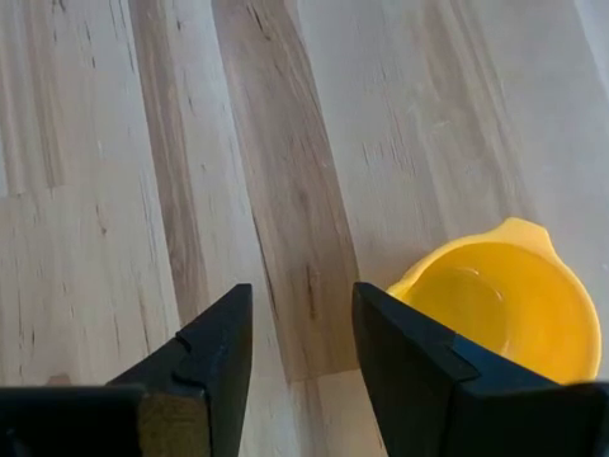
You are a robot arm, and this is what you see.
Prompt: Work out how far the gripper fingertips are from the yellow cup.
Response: 4.6 in.

